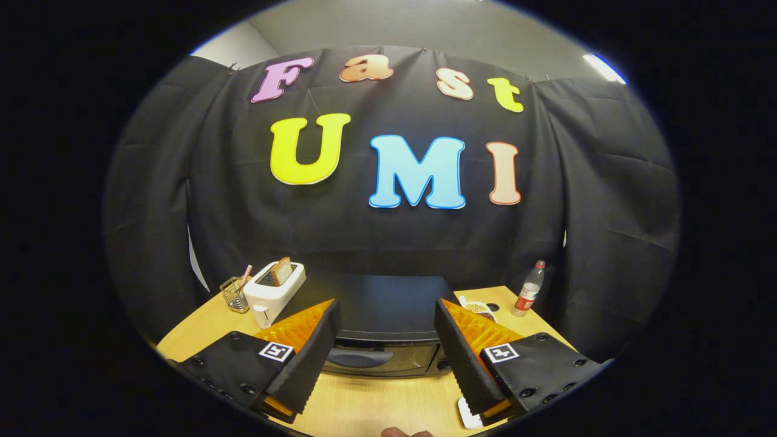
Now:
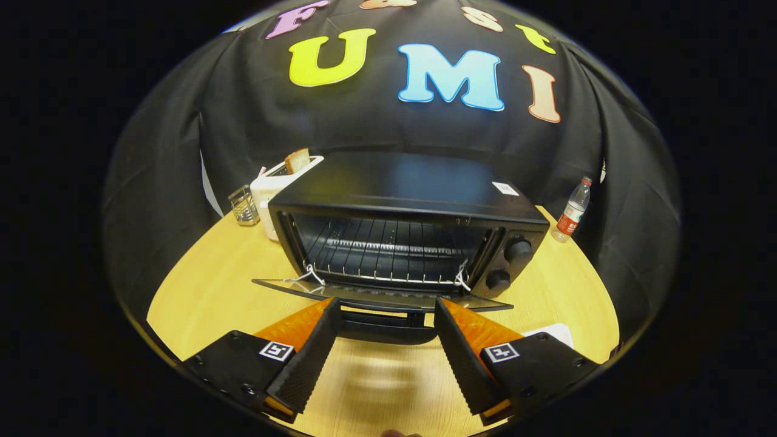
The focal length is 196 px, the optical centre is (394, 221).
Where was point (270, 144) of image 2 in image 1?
[253, 235]
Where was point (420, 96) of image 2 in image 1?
[388, 201]
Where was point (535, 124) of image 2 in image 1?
[495, 211]
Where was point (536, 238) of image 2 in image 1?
hidden
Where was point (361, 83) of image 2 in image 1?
[336, 183]
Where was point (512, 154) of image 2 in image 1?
[474, 246]
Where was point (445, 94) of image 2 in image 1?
[411, 198]
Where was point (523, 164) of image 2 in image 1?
[484, 251]
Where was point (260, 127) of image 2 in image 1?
[243, 215]
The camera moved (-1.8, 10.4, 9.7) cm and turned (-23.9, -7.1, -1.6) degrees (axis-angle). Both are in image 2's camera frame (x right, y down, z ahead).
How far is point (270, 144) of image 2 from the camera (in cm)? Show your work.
Same point in image 1: (253, 235)
Lens distortion: too large to triangulate
Depth ≈ 55.0 cm
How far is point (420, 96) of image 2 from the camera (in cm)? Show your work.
Same point in image 1: (388, 201)
Lens distortion: too large to triangulate
Depth ≈ 47.9 cm
